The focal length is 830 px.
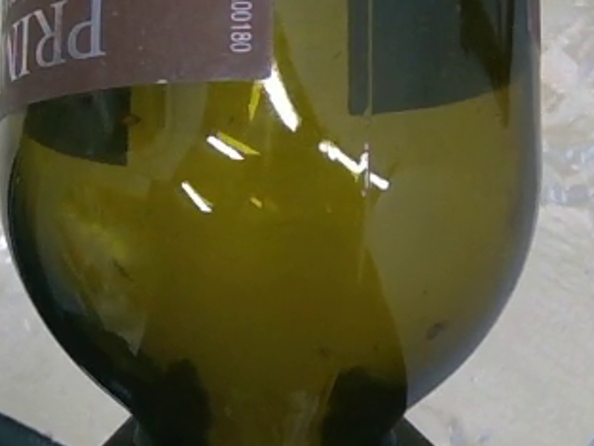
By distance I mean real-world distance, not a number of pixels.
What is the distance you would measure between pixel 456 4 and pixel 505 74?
0.47 inches

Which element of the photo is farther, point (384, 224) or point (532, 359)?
point (532, 359)

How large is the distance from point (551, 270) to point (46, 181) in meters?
0.260

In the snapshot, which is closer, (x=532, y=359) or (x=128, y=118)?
(x=128, y=118)

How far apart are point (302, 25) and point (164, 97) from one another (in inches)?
0.63

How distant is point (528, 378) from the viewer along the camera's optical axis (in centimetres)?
33.2

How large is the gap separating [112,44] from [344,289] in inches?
1.40

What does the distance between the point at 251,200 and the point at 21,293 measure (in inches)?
7.97

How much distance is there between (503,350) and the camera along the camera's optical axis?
325mm

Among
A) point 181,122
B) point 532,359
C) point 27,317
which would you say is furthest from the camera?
point 532,359

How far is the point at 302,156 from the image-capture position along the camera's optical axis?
85 mm

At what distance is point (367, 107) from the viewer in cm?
8.6

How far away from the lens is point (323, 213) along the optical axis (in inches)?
3.39

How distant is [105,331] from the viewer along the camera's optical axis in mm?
94

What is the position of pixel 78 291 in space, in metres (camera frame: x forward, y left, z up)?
(0.093, 0.025, -0.008)

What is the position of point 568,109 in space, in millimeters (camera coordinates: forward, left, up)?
(298, -98, 41)

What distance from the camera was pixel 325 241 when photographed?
0.285 ft

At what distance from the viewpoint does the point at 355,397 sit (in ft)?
0.317

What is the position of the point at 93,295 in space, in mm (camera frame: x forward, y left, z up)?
(92, 23, -8)

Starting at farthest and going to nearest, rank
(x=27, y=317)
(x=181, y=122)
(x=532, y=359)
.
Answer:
(x=532, y=359), (x=27, y=317), (x=181, y=122)

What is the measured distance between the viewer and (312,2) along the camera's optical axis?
84mm

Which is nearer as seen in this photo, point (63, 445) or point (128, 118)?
point (128, 118)
